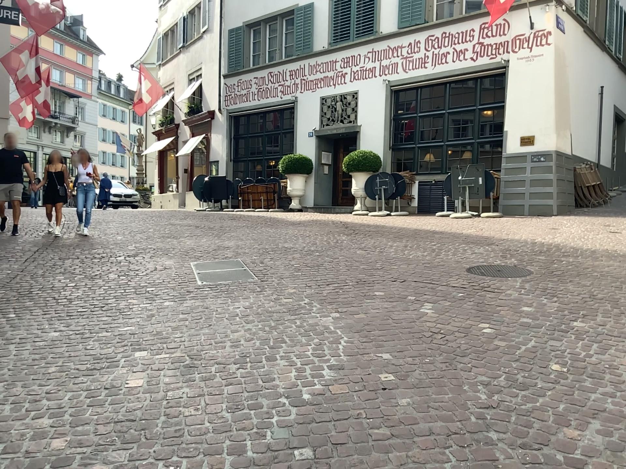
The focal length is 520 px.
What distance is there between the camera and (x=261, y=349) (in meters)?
3.71

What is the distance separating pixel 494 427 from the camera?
262 centimetres

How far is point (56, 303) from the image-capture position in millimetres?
4852

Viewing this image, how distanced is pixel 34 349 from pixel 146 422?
5.08 ft

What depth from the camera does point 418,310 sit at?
470cm

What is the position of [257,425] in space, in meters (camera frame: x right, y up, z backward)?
(-0.26, -0.97, -2.66)

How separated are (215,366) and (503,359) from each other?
192 centimetres

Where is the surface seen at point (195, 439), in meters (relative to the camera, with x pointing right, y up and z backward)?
(-0.54, -0.99, -2.52)

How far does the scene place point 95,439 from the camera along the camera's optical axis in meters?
2.53

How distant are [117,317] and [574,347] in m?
3.59

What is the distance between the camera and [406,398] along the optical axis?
294 centimetres

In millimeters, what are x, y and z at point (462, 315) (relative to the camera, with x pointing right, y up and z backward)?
(1337, -697, -4516)

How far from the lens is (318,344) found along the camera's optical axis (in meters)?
3.81

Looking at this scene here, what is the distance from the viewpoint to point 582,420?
269 cm

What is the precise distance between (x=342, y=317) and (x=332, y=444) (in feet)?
6.67

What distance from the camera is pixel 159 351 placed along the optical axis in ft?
12.1

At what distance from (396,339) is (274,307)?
130 centimetres
